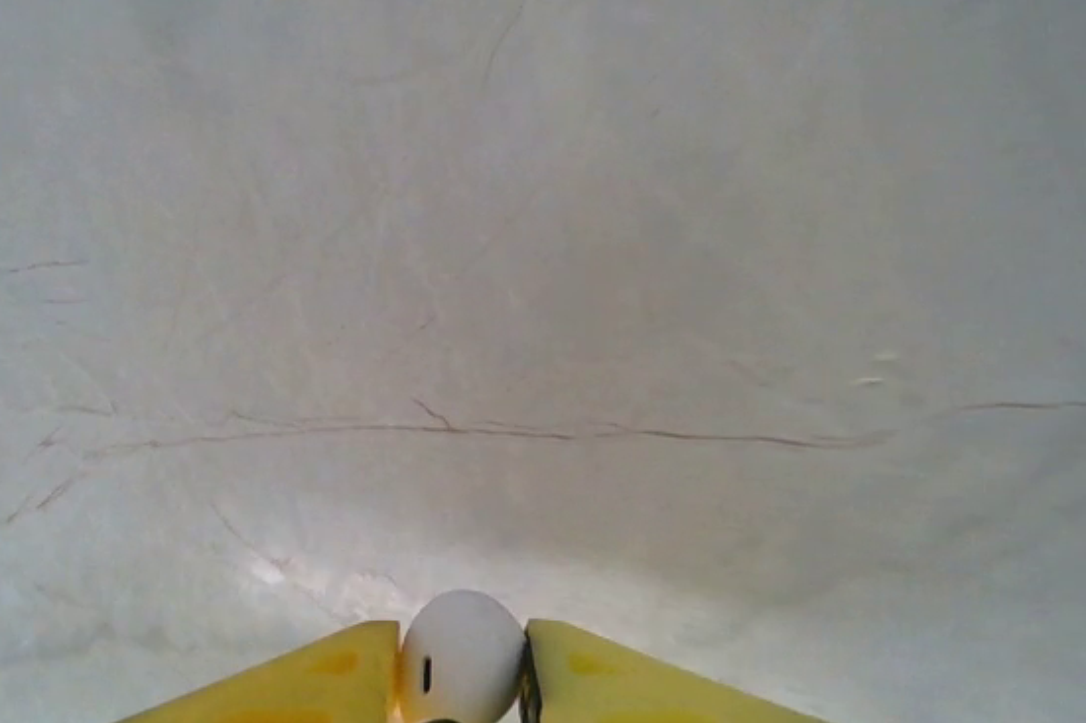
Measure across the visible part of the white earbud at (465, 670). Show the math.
Actual span ≈ 1.2 cm
Edges: (401, 661), (518, 679)
Apparent span = √((518 - 401)² + (679 - 661)²) = 118 px
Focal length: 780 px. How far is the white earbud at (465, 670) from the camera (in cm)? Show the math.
Distance = focal length × actual span / apparent span = 780 × 1.2 / 118 = 7.9 cm
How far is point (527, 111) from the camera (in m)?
0.111
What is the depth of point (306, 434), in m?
0.128
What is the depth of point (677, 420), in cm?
11.3
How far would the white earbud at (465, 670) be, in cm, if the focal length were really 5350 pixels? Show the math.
Distance = focal length × actual span / apparent span = 5350 × 1.2 / 118 = 54.4 cm
